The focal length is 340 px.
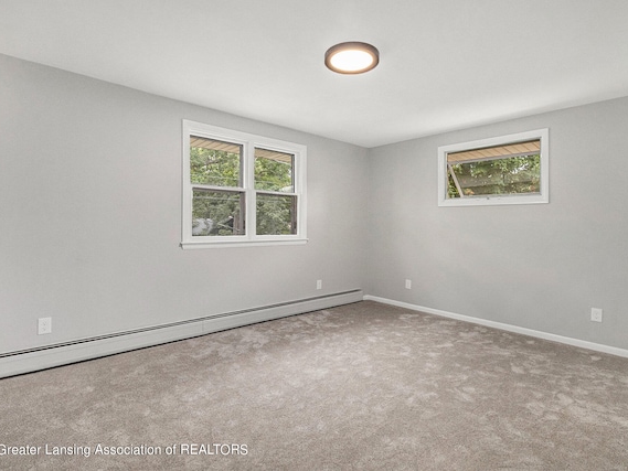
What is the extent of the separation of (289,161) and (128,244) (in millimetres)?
2290

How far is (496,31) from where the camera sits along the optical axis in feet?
7.29

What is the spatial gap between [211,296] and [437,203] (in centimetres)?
315

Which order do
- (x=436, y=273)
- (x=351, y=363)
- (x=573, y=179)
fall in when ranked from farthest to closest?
(x=436, y=273) → (x=573, y=179) → (x=351, y=363)

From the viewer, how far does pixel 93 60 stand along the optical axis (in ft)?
8.75

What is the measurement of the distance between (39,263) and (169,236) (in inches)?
41.3

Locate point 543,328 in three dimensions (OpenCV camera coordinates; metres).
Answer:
(2.50, 1.01, 3.71)

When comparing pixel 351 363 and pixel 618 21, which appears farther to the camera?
pixel 351 363

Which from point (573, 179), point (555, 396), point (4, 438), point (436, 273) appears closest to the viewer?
point (4, 438)

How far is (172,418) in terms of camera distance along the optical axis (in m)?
2.08

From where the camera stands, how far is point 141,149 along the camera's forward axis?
129 inches

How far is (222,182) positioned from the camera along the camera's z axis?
3939 millimetres

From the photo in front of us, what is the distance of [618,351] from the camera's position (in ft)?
10.6

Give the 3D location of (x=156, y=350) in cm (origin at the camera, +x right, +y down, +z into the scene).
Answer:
(-148, 108, 320)

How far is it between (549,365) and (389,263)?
2.55 meters

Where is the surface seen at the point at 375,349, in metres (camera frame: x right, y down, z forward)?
(0.60, 1.10, 3.30)

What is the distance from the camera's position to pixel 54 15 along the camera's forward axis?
2.11 m

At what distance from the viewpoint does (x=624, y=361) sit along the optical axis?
10.1 ft

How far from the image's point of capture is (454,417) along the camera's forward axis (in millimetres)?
2114

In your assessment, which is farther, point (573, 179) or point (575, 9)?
point (573, 179)

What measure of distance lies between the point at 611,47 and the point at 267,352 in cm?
357

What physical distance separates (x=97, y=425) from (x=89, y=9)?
2470 millimetres

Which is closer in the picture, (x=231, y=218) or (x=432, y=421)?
(x=432, y=421)
